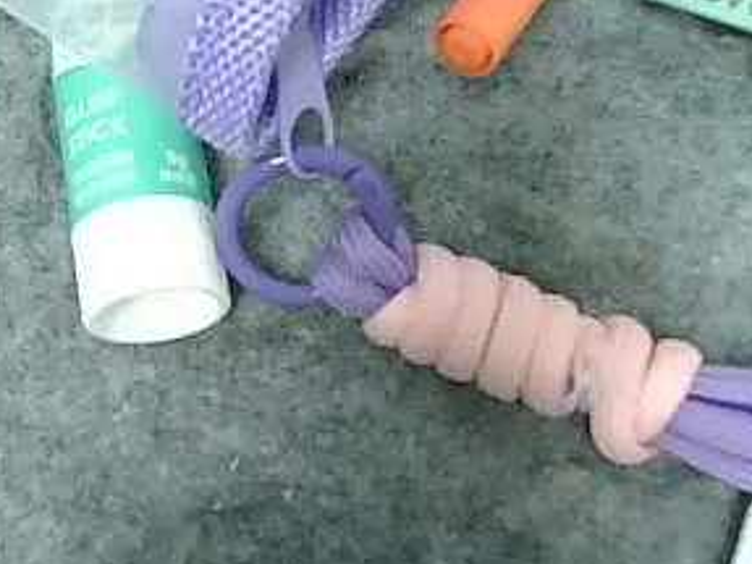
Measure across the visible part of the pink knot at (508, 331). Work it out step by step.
Physical size ≈ 3.7 cm
Opposite edges: (412, 284), (673, 413)
Size in pixels = sqrt((673 - 412)^2 + (413 - 284)^2) = 291 px
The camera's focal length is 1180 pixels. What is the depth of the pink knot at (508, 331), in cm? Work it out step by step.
Distance = focal length * physical size / size in pixels = 1180 * 3.7 / 291 = 15.0 cm
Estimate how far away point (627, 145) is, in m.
0.173
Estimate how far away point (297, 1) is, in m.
0.137
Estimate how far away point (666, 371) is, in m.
0.151
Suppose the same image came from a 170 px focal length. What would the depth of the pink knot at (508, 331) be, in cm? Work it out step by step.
Distance = focal length * physical size / size in pixels = 170 * 3.7 / 291 = 2.2 cm
